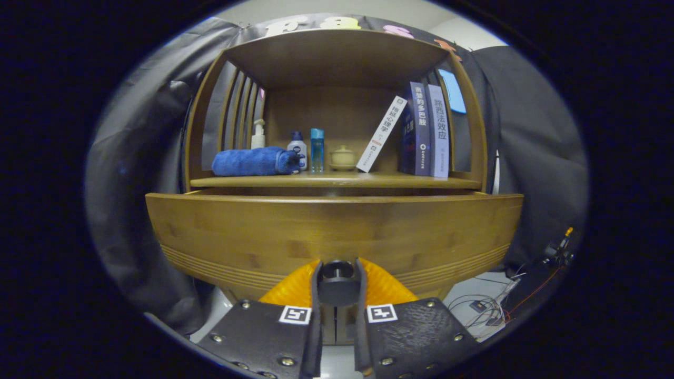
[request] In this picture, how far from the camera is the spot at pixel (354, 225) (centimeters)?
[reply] About 15.4 cm
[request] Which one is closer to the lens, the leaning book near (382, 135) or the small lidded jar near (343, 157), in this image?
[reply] The leaning book
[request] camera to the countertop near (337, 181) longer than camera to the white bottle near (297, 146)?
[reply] No
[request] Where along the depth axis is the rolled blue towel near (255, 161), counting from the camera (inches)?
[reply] About 11.1 in
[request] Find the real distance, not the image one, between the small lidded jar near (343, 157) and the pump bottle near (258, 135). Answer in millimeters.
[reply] About 273 mm
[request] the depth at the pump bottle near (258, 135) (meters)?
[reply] About 0.449 m
